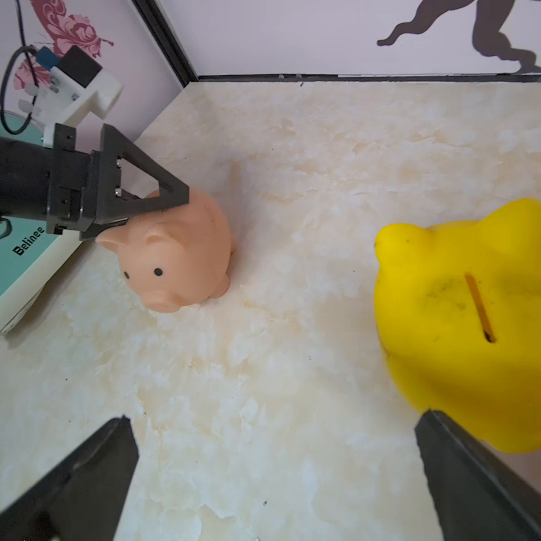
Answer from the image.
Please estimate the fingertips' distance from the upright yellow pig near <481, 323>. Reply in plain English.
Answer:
The upright yellow pig near <481, 323> is located 4.1 inches from the end effector's fingertips.
